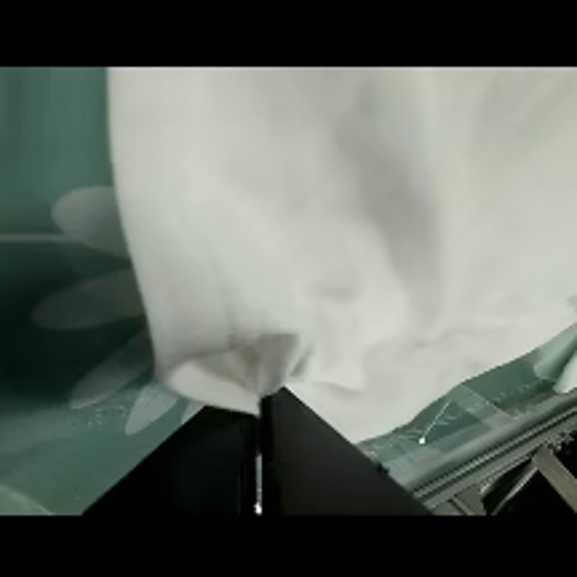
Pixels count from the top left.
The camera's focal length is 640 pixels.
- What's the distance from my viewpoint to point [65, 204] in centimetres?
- It's roughly 10.4cm from the lens.
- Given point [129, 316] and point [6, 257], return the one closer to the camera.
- Looks like point [6, 257].
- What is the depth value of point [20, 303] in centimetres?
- 11.2cm from the camera.
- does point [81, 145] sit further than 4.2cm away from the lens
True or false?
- true
